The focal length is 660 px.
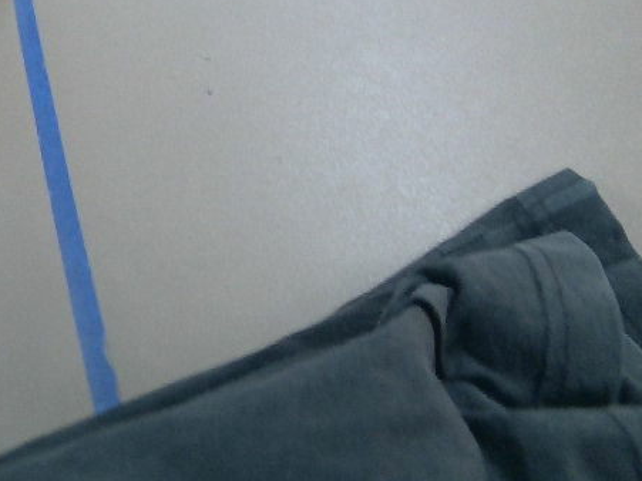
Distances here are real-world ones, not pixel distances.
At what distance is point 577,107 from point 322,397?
158 millimetres

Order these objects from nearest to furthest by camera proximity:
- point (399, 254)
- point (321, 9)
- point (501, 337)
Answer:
1. point (501, 337)
2. point (399, 254)
3. point (321, 9)

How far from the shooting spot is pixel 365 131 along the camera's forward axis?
0.274m

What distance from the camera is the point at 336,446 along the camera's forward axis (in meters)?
0.199

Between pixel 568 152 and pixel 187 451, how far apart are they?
178 mm

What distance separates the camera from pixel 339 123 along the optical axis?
27.8 cm

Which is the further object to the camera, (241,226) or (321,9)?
(321,9)

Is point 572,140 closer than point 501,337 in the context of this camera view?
No

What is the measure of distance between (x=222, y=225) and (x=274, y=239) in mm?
22

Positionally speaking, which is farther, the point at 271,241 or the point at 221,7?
the point at 221,7

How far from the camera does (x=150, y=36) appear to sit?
316 mm

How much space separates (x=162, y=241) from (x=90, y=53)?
0.389ft

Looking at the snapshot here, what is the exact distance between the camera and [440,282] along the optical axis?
8.65 inches

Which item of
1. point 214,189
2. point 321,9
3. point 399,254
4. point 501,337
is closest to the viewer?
point 501,337

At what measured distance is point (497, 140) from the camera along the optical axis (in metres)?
0.265

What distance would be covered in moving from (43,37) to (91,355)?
0.177 metres

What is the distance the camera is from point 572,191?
9.62 inches

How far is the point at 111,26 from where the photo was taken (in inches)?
12.68

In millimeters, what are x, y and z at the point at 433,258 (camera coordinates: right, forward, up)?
(40, 236, -6)

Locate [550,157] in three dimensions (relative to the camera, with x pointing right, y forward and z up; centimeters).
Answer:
(8.9, 25.9, 3.2)

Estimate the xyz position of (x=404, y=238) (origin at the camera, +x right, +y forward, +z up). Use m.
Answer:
(0.031, 0.247, 0.001)

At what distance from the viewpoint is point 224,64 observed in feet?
0.989
